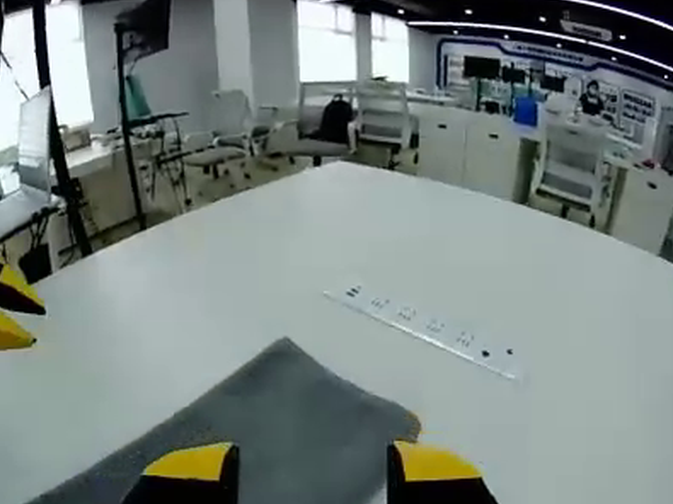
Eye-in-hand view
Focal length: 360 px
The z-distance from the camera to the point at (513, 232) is 0.70 m.
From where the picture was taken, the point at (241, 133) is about 3.22 m away.
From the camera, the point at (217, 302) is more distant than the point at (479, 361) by 0.10 m.
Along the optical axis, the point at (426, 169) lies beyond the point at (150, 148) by 0.72 m.
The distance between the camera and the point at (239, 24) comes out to 3.68 m.
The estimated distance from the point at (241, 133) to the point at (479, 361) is 3.29 m.
